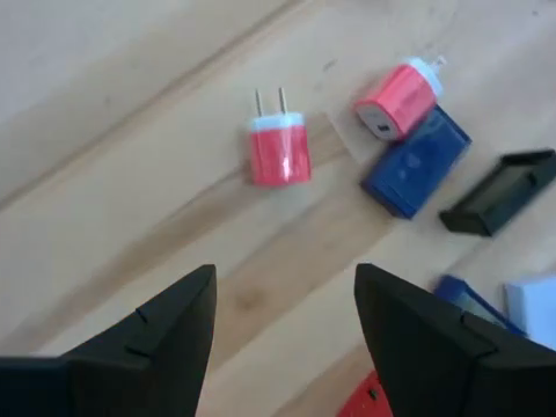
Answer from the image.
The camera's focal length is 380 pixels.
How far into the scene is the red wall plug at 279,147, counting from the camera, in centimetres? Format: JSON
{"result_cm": 18.4}
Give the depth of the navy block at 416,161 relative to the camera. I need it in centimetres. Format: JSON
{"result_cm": 21.2}
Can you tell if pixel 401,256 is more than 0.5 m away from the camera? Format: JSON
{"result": false}
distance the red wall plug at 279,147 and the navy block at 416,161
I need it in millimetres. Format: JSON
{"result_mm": 81}
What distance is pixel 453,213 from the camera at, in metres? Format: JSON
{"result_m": 0.227}
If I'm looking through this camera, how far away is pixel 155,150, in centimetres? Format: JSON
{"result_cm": 19.6}
